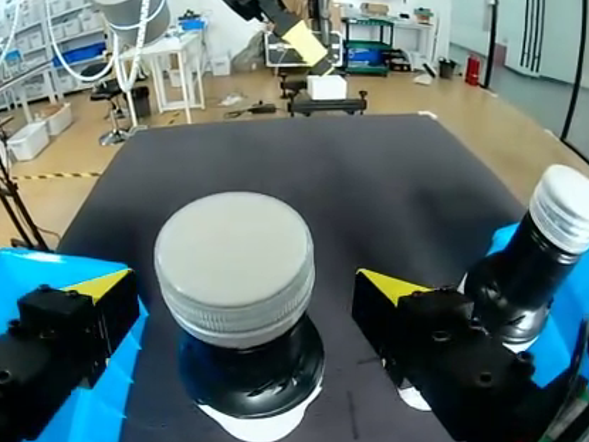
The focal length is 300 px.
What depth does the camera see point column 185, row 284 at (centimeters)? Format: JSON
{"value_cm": 6.1}
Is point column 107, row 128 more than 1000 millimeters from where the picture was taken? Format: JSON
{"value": true}
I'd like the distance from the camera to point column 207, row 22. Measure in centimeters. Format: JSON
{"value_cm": 312.3}
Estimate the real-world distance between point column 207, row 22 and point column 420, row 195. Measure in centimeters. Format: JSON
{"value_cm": 389.8}
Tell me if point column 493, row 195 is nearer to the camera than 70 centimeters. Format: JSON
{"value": true}
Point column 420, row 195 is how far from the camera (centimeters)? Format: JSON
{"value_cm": 41.0}
